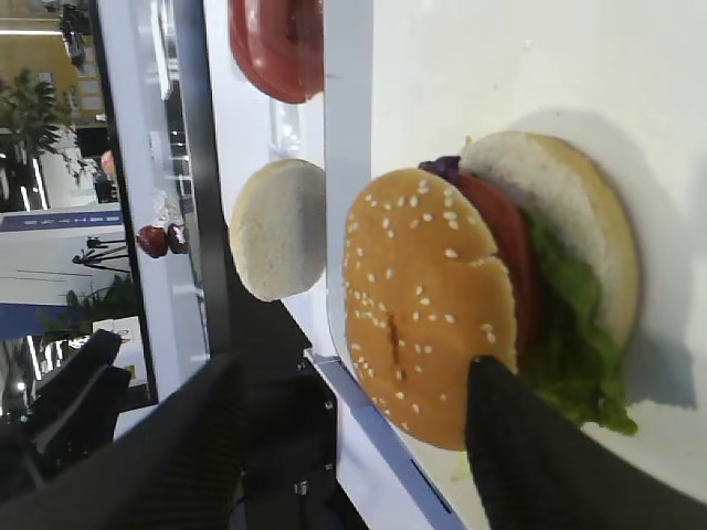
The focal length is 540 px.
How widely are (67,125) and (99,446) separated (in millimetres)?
5508

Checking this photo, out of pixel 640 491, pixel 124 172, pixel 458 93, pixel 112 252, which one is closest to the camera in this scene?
pixel 640 491

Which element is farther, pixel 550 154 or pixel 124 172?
pixel 124 172

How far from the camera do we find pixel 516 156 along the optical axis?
0.17 m

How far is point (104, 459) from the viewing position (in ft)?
0.25

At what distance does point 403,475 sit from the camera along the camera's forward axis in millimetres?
487

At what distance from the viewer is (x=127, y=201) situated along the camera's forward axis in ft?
5.06

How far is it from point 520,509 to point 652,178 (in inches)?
4.43

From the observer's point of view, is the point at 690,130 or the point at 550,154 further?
the point at 550,154

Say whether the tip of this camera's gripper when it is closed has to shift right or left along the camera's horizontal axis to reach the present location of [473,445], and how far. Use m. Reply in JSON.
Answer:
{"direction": "right", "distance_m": 0.019}

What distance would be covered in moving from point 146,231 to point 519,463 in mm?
1438

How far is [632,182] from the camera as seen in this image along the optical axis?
15.2cm

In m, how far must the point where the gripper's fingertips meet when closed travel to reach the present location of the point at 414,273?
0.04

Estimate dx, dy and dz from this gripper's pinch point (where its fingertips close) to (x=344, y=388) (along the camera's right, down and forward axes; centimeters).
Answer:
(-1.2, 10.1, 39.6)

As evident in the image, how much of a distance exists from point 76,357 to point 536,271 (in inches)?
16.85

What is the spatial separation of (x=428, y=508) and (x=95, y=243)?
4949mm

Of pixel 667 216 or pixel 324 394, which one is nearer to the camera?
pixel 667 216

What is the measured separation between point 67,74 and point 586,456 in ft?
19.23

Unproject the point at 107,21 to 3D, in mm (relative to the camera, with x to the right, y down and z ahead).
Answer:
(-630, -574, 1377)

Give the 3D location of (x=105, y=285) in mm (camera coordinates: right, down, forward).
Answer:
(-2268, 335, 4905)

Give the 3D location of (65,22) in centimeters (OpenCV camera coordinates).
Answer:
(-244.2, -189.6, 456.6)

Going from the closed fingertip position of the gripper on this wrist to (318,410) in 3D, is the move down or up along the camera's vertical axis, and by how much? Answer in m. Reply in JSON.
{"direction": "down", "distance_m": 0.121}

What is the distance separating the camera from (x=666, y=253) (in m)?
0.15

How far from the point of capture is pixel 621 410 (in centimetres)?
14.7

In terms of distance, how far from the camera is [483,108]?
20.6 centimetres

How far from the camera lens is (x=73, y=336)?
494.9 cm

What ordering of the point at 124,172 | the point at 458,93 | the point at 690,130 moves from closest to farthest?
the point at 690,130, the point at 458,93, the point at 124,172
